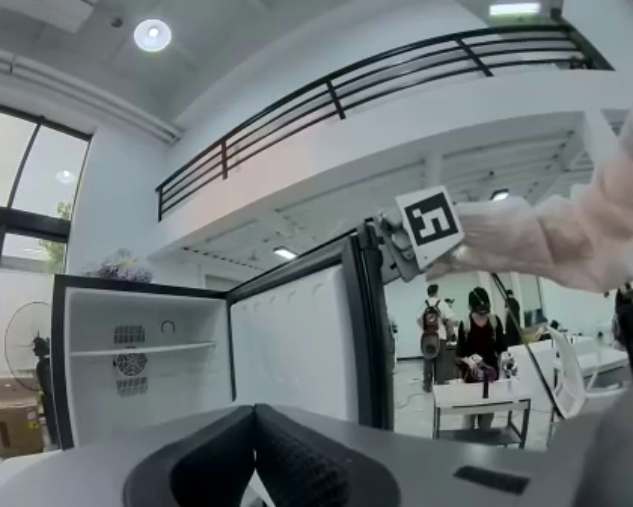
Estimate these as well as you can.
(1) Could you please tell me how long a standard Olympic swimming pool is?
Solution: 50 metres
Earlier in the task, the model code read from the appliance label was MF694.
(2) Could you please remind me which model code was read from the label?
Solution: MF694
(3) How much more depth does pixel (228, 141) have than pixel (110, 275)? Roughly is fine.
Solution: 9 ft
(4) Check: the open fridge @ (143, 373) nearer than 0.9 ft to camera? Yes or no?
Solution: No
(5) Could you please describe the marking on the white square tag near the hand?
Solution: It has a blocky black-and-white pattern, like a fiducial marker.
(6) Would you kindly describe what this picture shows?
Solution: A wrist or gripper camera looks across a bright, high-ceilinged room at an open, empty-looking fridge, with a gloved hand at its door, a few people in the background and a balcony above.
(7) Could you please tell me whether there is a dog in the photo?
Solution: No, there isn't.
